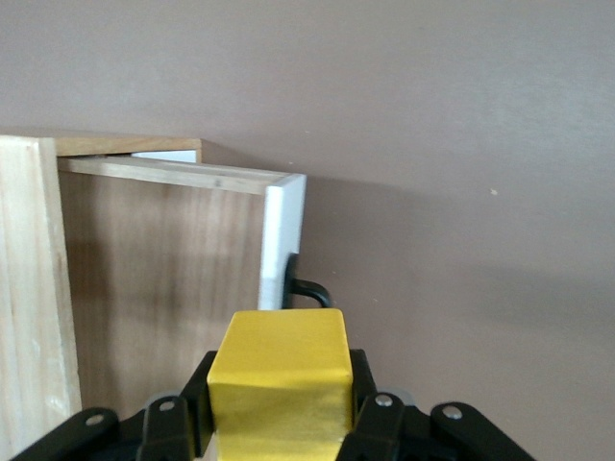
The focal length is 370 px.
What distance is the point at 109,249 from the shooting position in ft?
1.06

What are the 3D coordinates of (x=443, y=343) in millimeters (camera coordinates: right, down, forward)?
(148, 124, 411)

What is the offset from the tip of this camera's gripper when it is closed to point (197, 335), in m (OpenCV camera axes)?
(-0.089, 0.032, 0.164)

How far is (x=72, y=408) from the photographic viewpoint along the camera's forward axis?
26.6 cm

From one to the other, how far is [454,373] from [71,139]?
42.5cm

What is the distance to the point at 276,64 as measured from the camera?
0.38 meters

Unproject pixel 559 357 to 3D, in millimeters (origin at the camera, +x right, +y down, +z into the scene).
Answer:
(264, 133, 389)

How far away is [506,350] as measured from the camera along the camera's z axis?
0.40 metres

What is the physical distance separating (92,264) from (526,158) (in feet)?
1.35

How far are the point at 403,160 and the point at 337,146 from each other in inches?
2.68

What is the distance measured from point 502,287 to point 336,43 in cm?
29.9

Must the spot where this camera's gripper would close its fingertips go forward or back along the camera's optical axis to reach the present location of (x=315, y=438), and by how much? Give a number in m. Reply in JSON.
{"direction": "back", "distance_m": 0.033}

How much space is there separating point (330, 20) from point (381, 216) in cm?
20.1

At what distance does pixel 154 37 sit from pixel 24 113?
201 mm

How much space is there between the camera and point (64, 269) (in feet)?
0.81

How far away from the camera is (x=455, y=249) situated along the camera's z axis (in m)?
0.39

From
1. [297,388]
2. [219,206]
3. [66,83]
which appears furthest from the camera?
[66,83]

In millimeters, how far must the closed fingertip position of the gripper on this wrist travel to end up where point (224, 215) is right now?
163

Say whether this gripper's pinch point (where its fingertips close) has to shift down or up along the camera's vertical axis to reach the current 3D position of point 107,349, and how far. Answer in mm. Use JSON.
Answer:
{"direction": "down", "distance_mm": 51}

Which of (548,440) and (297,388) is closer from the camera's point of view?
(297,388)

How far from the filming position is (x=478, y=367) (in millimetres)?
410

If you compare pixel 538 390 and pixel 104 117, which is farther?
pixel 104 117

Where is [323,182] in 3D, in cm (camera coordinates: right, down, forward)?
(1.4, -5.2, 39.7)

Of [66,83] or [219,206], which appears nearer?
[219,206]

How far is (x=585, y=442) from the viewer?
1.329 ft

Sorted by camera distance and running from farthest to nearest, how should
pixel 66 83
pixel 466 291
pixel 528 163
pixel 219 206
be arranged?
pixel 66 83
pixel 466 291
pixel 528 163
pixel 219 206

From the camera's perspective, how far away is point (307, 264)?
0.42 m
